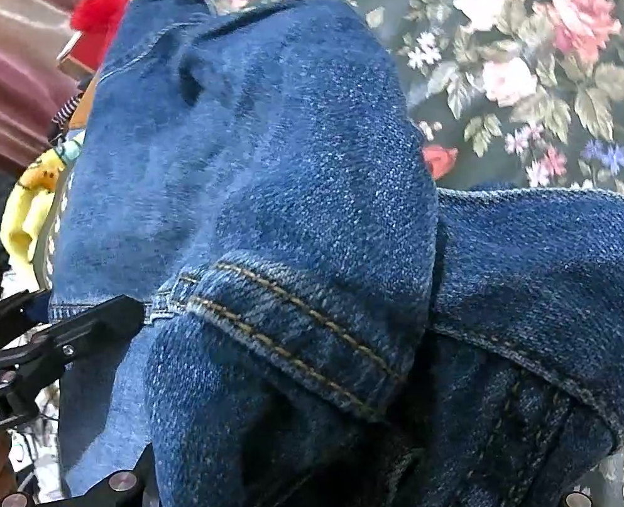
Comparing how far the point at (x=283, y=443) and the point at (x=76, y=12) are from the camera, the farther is the point at (x=76, y=12).
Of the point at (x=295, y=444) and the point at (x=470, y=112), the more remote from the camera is the point at (x=470, y=112).
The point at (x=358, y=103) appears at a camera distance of 8.2 centimetres.
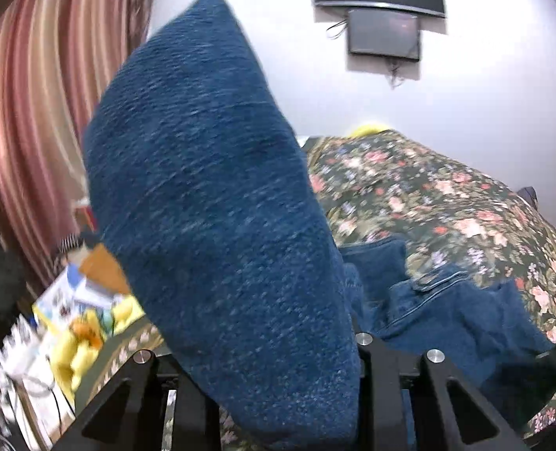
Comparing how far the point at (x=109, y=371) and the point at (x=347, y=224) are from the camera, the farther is the point at (x=347, y=224).
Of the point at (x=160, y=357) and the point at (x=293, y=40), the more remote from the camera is the point at (x=293, y=40).
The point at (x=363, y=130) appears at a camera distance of 131.7 centimetres.
